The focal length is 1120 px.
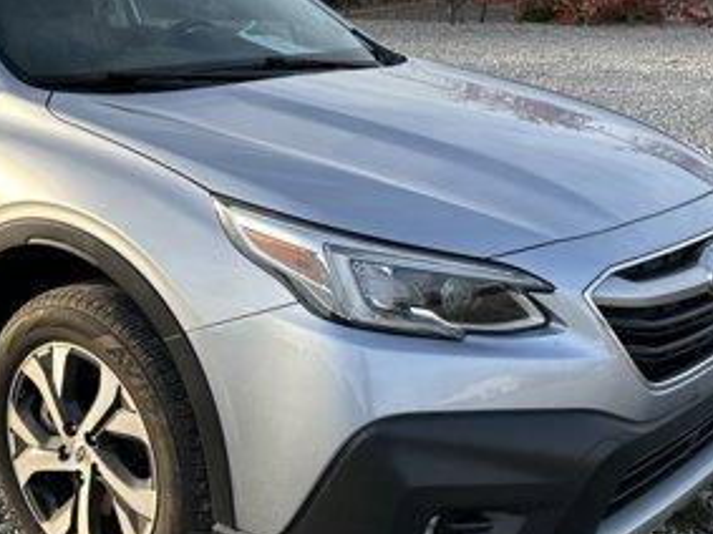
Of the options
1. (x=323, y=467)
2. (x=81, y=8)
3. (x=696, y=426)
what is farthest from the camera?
(x=81, y=8)

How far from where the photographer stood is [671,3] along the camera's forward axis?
22.6 metres

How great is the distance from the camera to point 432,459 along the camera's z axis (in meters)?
2.27

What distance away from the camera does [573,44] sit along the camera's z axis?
18139mm

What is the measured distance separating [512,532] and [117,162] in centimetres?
117

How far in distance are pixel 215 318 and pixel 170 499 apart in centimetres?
46

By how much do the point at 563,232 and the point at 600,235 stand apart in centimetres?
10

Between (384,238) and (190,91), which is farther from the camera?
(190,91)

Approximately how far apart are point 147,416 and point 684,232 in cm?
132

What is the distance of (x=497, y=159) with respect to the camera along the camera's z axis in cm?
278

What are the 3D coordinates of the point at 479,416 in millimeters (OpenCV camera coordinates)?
(237, 293, 2287)

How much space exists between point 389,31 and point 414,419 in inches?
717

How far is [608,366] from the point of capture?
2413 mm

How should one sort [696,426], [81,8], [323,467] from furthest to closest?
[81,8] > [696,426] > [323,467]

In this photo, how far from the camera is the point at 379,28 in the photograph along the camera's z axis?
2060 cm

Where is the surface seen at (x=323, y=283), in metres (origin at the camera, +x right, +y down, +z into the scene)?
(-0.07, 0.03, 2.29)

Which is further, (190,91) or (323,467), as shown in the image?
(190,91)

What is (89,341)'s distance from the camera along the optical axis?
255 centimetres

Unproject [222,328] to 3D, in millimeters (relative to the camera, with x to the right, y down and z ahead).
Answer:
(-281, 130, 2342)

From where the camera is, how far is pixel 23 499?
287 cm

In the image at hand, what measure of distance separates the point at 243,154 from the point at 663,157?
126cm

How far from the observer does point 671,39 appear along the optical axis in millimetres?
19112
